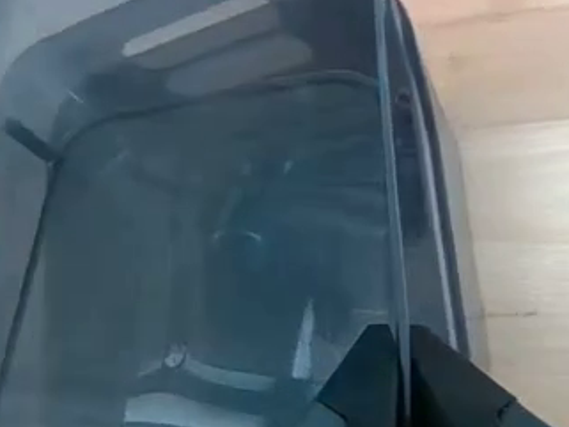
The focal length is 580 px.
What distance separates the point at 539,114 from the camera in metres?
0.220

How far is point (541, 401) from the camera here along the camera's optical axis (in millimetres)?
195

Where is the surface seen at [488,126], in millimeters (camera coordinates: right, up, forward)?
(83, 35, 229)

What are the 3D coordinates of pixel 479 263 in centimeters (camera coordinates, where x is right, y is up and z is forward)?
(7.7, -1.9, 21.8)

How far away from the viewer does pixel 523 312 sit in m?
0.206

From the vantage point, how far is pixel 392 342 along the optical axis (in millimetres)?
90

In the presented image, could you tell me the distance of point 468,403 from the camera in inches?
2.68

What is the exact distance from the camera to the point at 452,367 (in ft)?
0.261

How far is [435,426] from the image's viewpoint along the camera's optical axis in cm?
7.3

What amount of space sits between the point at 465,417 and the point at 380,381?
0.52 inches

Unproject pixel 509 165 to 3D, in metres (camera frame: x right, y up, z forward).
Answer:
(0.089, 0.019, 0.221)

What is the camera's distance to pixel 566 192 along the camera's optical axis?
0.208 metres

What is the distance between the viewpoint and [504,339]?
0.679 ft
